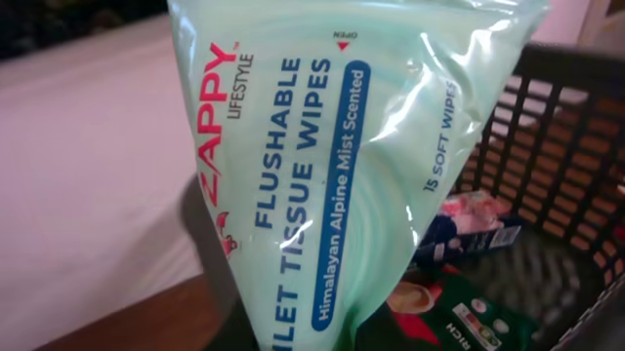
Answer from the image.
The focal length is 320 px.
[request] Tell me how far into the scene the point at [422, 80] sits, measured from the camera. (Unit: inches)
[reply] 2.8 in
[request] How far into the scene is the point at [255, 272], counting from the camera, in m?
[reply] 0.063 m
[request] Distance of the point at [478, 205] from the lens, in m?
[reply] 0.435 m
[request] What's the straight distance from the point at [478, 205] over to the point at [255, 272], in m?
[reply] 0.443 m
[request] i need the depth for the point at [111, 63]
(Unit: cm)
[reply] 35.6 cm
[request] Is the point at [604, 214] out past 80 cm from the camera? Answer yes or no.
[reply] No
